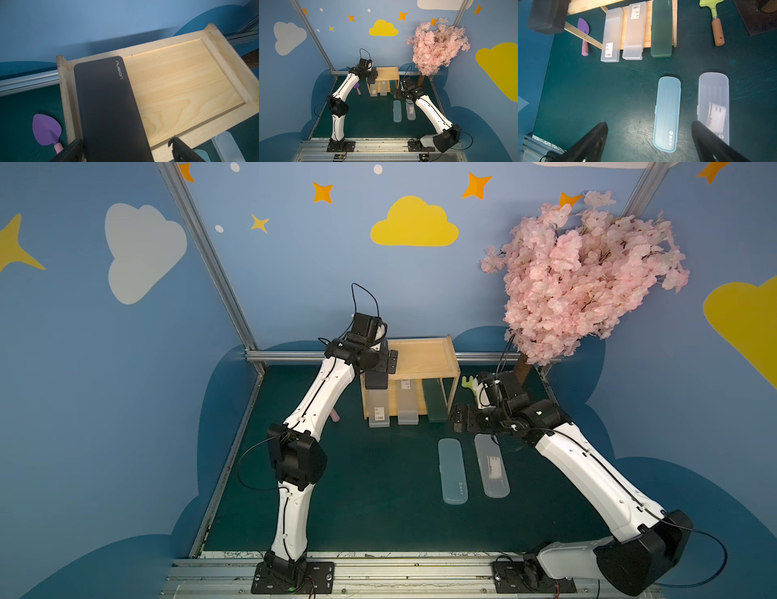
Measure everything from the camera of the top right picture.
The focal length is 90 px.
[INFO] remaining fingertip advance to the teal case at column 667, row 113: 15 centimeters
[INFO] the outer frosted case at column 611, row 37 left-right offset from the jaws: Left 15 centimeters
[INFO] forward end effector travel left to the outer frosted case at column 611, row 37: 33 centimeters
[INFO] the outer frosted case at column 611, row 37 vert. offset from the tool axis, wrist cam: Up 6 centimeters
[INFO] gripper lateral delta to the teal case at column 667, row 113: Right 6 centimeters
